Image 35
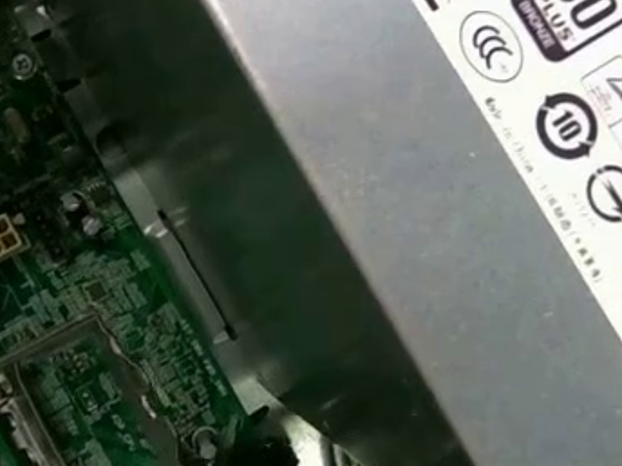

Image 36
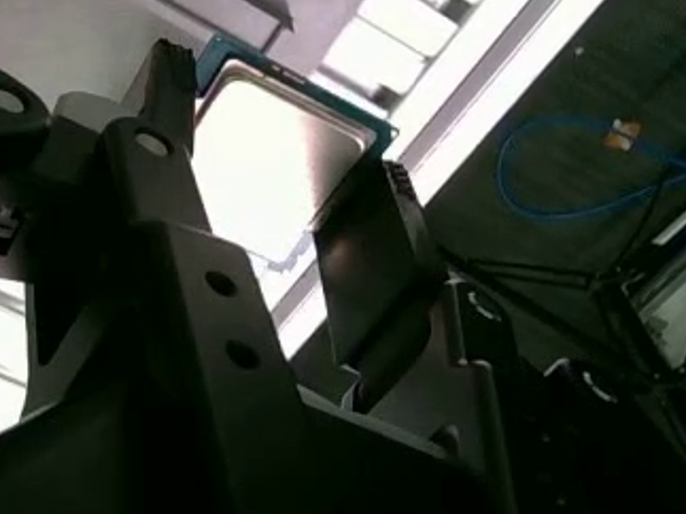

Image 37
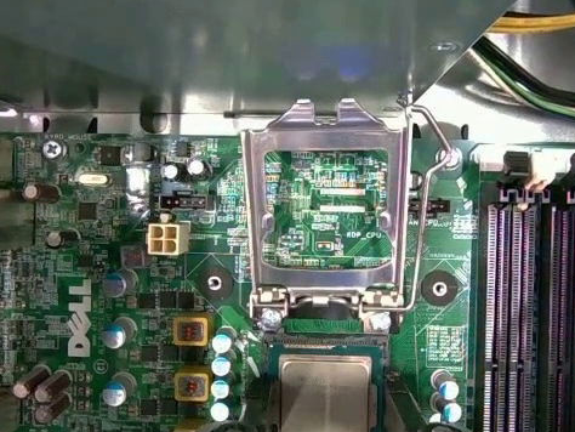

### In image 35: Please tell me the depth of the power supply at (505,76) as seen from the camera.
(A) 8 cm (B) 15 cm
A

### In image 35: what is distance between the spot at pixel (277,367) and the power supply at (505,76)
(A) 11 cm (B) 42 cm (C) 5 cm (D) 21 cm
A

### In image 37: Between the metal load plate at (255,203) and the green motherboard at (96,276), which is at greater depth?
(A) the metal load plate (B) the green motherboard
B

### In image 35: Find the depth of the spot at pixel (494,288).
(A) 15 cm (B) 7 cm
B

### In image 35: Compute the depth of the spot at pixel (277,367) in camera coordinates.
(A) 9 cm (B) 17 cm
B

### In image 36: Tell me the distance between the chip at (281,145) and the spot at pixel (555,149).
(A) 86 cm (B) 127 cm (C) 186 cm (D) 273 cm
B

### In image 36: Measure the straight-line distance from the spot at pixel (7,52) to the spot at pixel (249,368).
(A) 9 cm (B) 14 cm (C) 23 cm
C

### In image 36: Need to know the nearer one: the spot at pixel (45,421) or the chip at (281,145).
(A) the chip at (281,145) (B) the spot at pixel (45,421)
B

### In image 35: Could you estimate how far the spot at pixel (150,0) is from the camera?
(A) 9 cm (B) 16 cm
A

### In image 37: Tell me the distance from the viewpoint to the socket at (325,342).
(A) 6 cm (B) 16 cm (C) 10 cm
B

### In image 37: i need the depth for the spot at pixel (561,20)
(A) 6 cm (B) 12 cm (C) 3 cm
B

